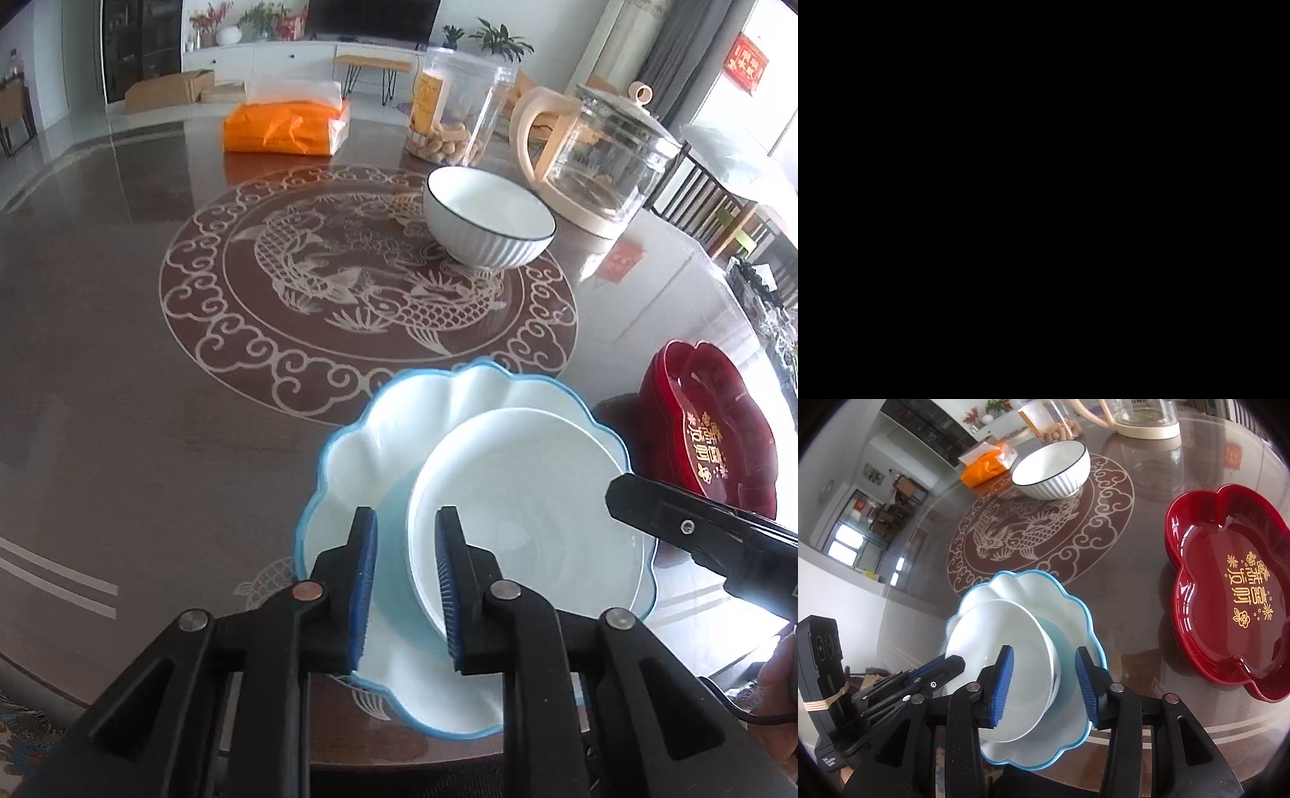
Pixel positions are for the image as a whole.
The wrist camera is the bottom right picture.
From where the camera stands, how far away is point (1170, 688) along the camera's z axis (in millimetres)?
118

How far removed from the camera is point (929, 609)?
33.3 centimetres

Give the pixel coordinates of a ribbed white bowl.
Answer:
(1051,471)

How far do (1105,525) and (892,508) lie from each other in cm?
471.0

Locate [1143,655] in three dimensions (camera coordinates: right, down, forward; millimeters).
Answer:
(86, 45, 139)

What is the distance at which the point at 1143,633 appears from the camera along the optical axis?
14.5 cm

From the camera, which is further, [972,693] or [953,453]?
[953,453]

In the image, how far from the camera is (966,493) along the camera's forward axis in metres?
0.449

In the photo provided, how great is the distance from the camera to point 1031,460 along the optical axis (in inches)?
9.18

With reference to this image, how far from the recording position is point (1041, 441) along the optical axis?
1.046 feet

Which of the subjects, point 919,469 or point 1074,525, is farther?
point 919,469

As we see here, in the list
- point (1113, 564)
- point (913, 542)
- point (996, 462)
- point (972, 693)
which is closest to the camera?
point (972, 693)

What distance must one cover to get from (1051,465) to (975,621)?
0.251 m

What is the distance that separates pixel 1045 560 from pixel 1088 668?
0.512 feet

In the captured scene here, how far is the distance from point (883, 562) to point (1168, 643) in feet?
17.559

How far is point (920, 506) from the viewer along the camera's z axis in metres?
3.166

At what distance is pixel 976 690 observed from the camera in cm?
7.4

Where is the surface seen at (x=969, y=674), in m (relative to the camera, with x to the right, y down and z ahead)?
(-0.072, 0.071, 0.169)

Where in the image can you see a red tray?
[1228, 589]
